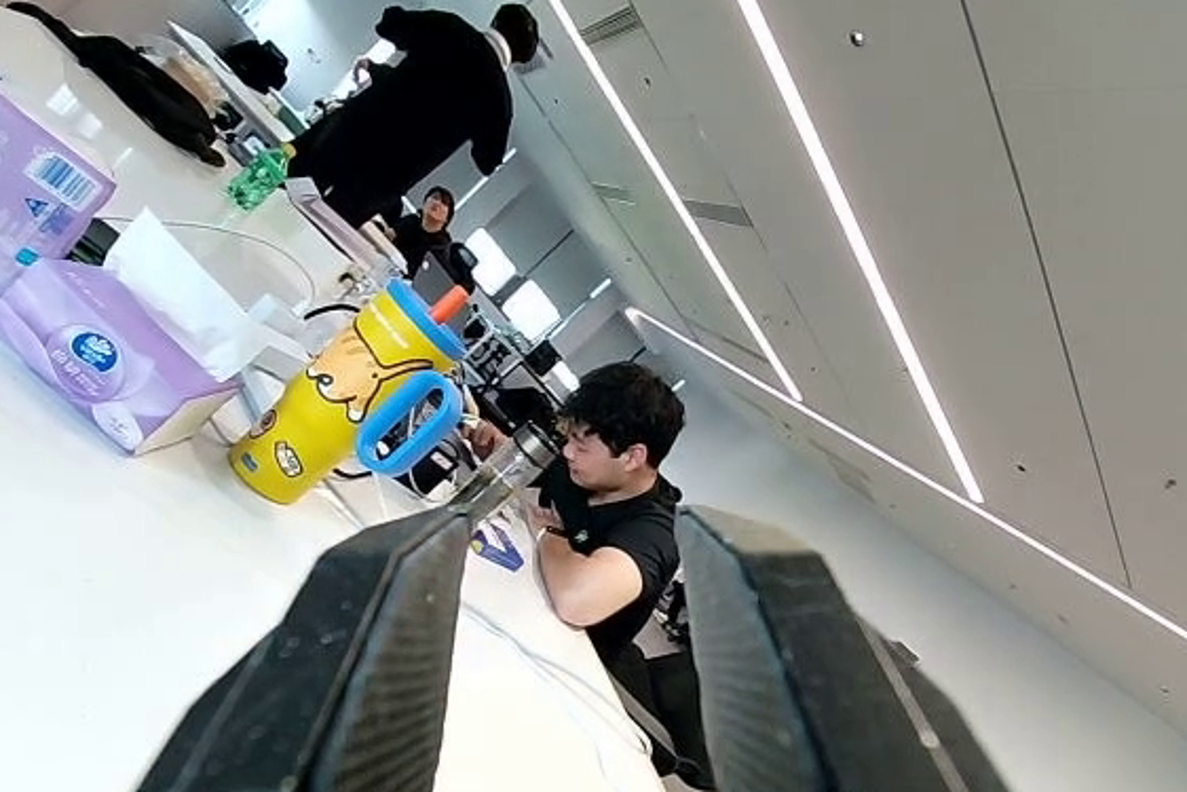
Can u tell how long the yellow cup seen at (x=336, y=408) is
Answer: 8.0 inches
